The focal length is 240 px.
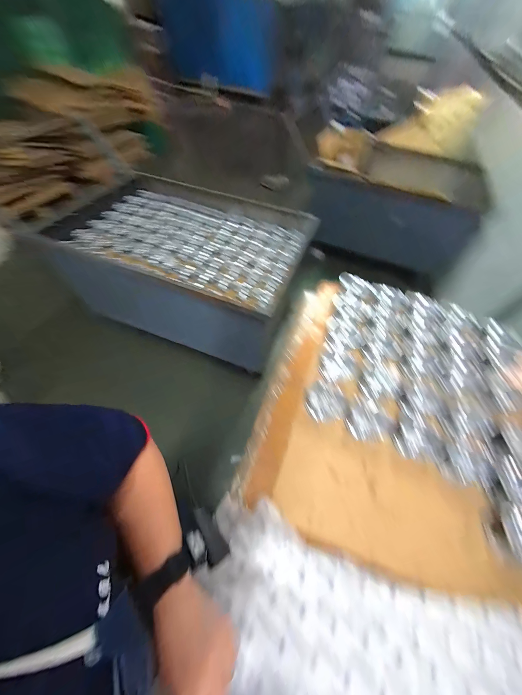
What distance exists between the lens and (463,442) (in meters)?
0.471

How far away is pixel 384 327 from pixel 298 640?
1.996 feet

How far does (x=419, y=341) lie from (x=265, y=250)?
0.852 meters

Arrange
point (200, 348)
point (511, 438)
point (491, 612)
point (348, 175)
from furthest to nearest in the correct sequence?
point (348, 175) → point (200, 348) → point (511, 438) → point (491, 612)

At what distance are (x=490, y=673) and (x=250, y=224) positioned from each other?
1570 mm

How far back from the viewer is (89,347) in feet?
5.261

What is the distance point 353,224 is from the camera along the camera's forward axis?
6.627 ft

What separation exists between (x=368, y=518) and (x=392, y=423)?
181 millimetres

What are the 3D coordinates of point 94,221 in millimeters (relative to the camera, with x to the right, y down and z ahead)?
(-864, -656, 1236)

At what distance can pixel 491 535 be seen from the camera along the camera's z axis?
0.400 m

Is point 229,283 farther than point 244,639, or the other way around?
point 229,283

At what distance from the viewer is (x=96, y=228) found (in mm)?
1241

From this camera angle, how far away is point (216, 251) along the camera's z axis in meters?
1.216

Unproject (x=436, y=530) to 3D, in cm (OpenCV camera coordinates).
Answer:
(30.5, 31.9, 41.6)

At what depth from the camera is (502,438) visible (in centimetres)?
47.9

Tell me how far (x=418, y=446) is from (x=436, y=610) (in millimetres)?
234

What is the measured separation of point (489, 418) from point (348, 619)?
458mm

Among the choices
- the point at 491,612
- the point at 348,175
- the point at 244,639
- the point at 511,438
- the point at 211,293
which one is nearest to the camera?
the point at 244,639

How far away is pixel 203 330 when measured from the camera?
1291mm

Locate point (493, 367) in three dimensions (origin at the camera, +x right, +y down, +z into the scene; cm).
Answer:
(56.3, 4.9, 57.8)

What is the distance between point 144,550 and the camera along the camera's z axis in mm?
279

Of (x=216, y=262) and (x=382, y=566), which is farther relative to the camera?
(x=216, y=262)

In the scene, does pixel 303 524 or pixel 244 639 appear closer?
pixel 244 639
